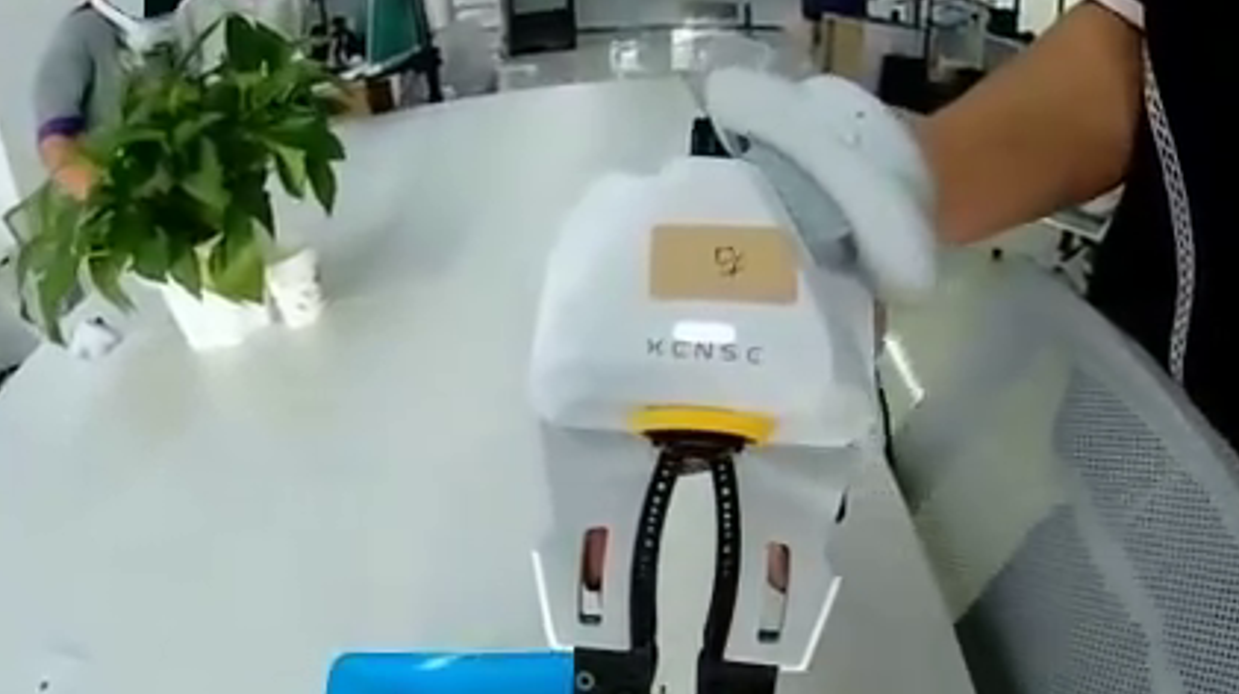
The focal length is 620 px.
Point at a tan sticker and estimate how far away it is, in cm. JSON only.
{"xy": [698, 260], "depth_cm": 10.4}
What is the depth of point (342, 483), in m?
0.404
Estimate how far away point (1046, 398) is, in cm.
31.1
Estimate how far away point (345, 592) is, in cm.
33.5
